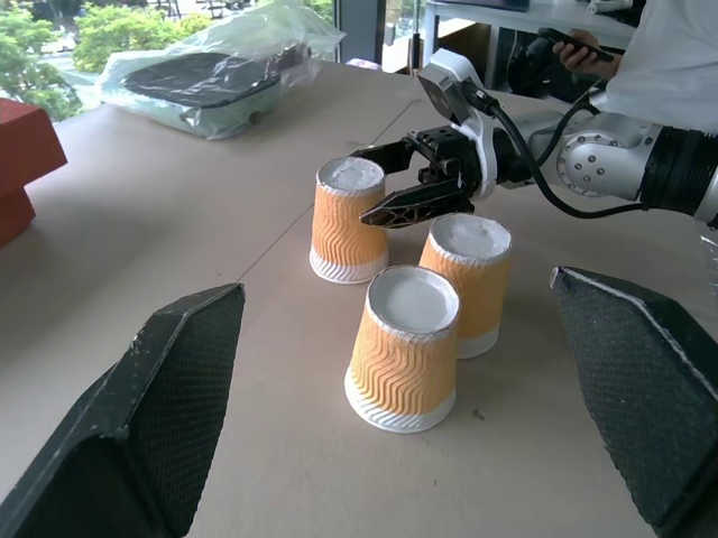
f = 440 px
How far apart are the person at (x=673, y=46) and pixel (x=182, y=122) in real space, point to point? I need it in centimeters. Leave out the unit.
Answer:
97.5
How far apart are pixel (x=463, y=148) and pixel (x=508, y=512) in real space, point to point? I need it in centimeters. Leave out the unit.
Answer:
23.5
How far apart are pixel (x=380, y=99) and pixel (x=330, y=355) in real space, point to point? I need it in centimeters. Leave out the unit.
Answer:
45.7
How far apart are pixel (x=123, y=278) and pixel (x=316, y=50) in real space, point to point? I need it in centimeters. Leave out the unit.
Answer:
48.7
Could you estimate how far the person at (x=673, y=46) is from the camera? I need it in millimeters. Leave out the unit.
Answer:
898
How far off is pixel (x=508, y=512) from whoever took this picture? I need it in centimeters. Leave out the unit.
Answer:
23.7
